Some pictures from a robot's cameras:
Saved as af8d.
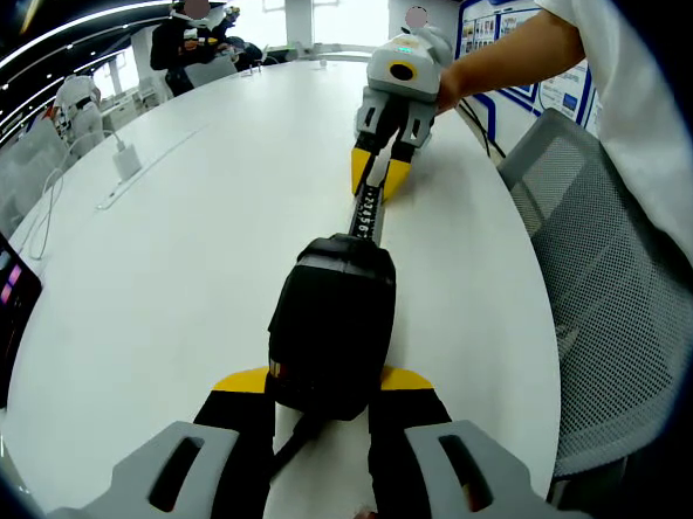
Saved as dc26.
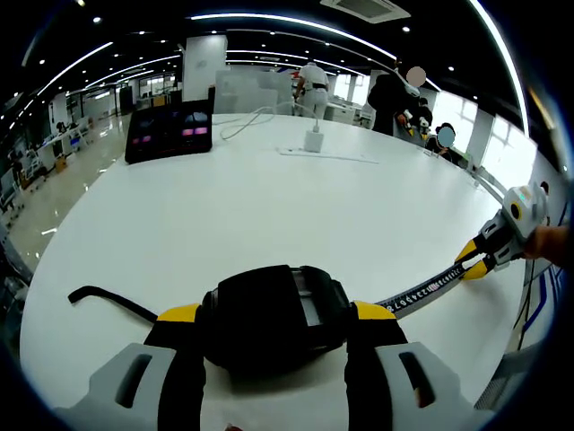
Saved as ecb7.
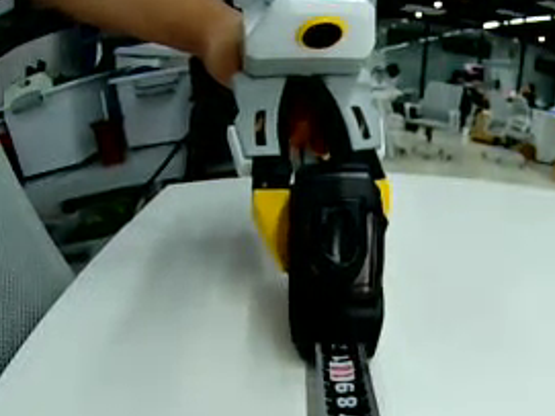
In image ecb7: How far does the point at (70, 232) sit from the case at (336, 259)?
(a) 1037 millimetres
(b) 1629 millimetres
b

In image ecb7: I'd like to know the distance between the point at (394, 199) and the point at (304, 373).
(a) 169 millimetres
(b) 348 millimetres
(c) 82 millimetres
b

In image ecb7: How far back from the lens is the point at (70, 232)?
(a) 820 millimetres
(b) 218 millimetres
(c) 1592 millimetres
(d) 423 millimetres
c

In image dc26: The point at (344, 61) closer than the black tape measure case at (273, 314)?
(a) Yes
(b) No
b

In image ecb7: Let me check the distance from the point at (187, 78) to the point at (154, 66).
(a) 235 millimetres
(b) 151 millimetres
b

